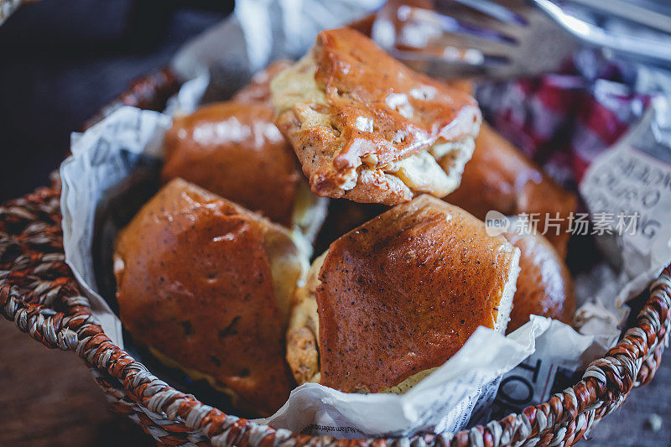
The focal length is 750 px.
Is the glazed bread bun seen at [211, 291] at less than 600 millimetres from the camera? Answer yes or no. yes
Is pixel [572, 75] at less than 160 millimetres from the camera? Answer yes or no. no
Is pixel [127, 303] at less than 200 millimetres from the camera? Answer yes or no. no
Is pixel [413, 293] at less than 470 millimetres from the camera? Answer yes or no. yes
